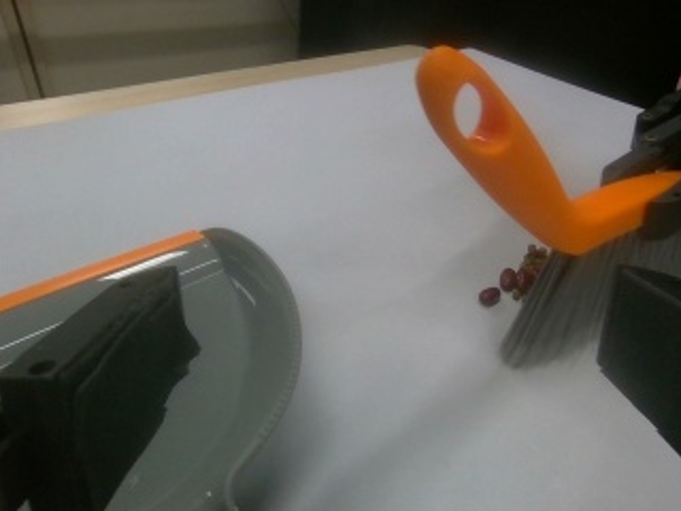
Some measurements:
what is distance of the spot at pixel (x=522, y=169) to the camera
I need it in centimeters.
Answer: 15.7 cm
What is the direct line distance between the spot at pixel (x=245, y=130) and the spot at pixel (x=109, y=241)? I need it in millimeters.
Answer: 163 mm
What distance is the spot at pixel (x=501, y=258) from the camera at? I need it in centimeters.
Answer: 28.0 cm
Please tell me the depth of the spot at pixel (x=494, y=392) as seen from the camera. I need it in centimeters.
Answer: 20.3 cm
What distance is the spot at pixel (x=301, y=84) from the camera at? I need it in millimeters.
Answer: 474 mm
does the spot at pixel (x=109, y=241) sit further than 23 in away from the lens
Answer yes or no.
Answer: no
